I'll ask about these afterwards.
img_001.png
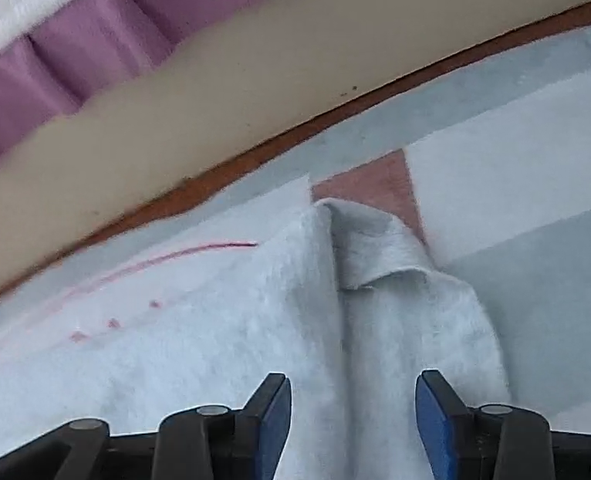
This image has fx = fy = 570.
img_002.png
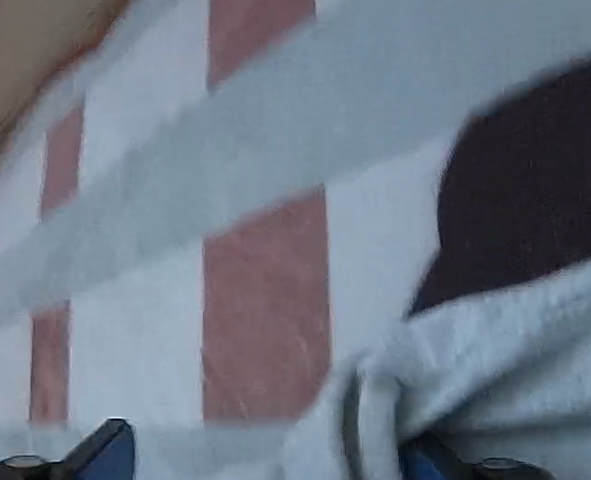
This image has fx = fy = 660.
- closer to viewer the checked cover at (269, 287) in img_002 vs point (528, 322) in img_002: point (528, 322) in img_002
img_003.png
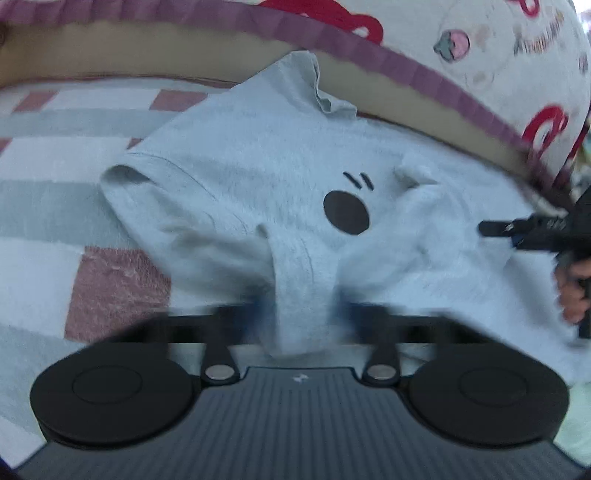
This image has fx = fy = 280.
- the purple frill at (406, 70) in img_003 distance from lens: 15 inches
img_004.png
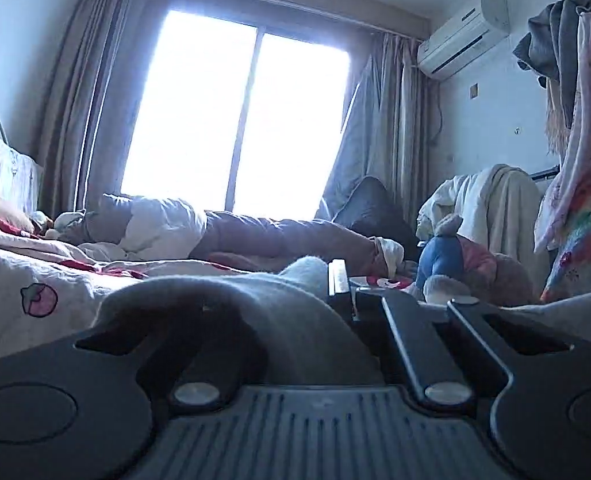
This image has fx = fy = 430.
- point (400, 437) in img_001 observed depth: 6 inches
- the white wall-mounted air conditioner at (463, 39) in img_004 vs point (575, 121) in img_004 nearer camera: point (575, 121) in img_004
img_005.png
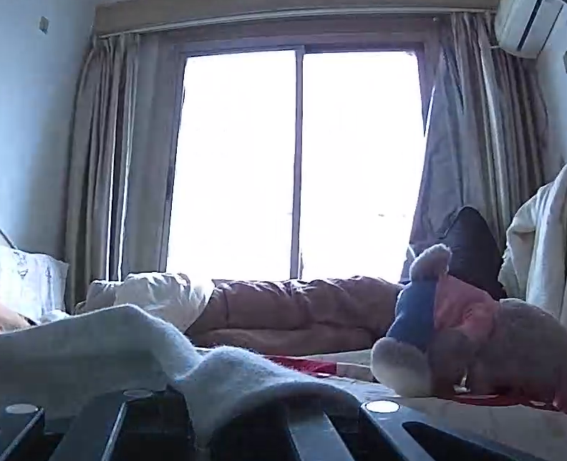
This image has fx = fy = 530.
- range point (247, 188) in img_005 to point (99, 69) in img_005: 46 inches
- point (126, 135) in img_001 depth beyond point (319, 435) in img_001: 5 inches
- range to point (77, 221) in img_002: 15 inches
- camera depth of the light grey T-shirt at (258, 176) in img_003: 9 inches
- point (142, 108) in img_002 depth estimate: 13 inches
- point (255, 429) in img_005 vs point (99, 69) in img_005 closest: point (255, 429) in img_005
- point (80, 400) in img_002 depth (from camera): 13 inches
